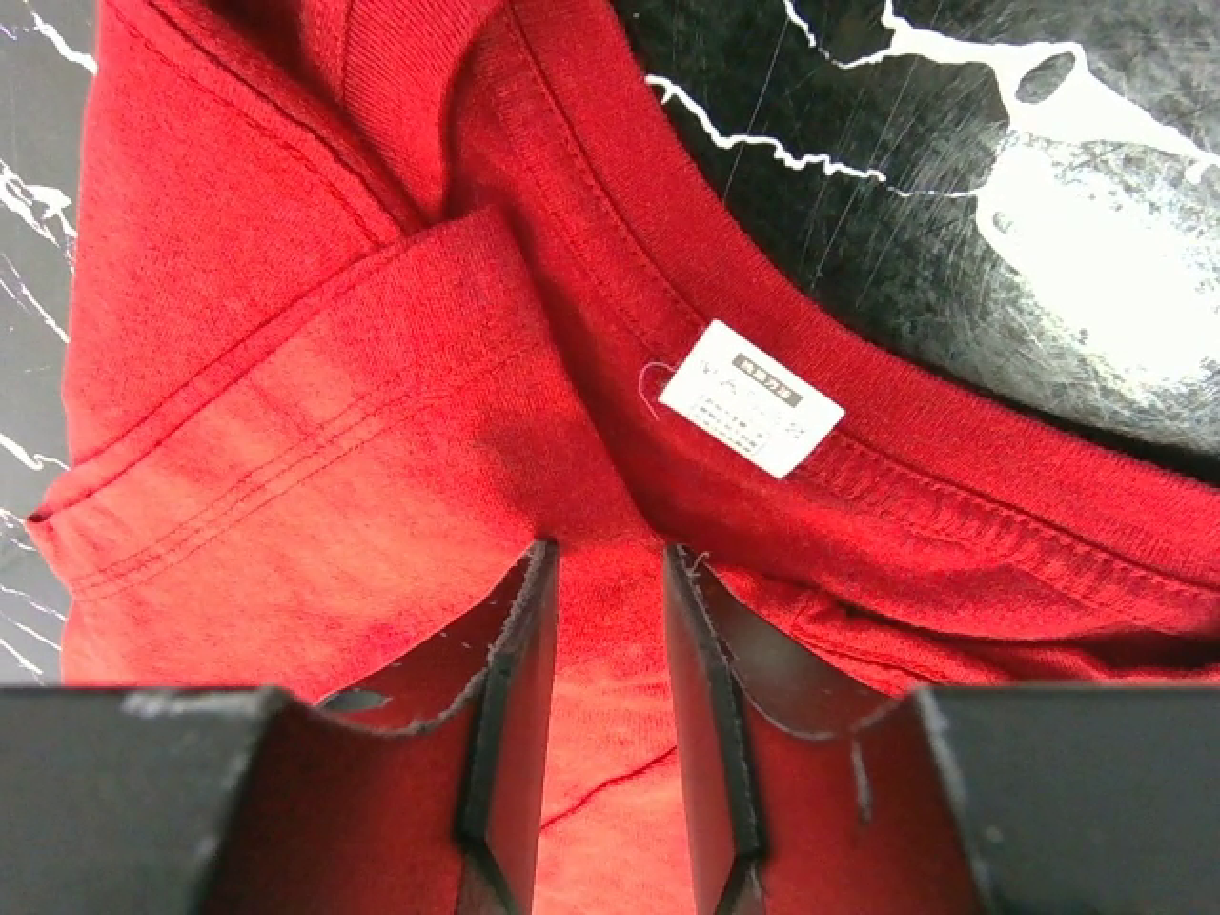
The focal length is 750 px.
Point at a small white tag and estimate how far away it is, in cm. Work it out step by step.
Position in the image: (731, 389)
Edge pixels: (687, 359), (812, 447)
Size in the image = √((812 − 687)² + (447 − 359)²) = 153 px
Physical size ≈ 2.6 cm
Depth = focal length × physical size / size in the image = 750 × 2.6 / 153 = 12.7 cm
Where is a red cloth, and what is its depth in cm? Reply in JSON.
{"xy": [401, 239], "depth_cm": 12.6}
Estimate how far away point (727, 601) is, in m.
0.112
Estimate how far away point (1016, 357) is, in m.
0.117
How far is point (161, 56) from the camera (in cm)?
11.3
